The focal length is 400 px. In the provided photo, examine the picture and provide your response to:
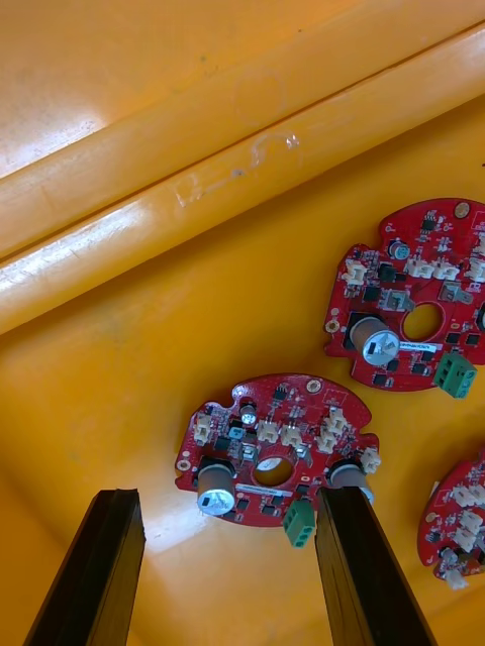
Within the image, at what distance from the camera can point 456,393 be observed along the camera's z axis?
17.9cm

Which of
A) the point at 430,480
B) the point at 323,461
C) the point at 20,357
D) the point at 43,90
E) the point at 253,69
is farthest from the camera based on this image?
the point at 430,480

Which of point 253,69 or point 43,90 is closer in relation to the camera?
point 253,69

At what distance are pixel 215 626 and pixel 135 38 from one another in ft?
0.941

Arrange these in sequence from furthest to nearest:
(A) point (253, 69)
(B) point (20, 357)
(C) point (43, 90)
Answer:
(B) point (20, 357) → (C) point (43, 90) → (A) point (253, 69)

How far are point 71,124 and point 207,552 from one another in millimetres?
208

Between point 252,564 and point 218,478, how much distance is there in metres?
0.074

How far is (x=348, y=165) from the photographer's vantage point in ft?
0.527

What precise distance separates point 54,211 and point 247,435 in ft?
0.409

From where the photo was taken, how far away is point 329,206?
164 mm

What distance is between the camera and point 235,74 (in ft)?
0.296

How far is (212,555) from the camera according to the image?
0.674ft

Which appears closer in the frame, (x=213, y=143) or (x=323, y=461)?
(x=213, y=143)

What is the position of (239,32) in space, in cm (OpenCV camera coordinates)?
(0.3, -10.3, 14.5)

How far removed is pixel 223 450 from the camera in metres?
0.180

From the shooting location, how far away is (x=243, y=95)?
0.300 feet

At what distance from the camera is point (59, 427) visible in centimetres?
17.4

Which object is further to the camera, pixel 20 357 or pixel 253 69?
pixel 20 357

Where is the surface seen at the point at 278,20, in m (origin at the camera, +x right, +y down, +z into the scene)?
(0.017, -0.108, 0.145)

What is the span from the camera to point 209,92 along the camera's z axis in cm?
9.0

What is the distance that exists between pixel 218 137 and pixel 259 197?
17mm

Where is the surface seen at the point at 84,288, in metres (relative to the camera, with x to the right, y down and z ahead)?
(-0.037, -0.006, 0.099)

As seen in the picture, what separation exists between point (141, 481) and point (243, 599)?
0.316 feet
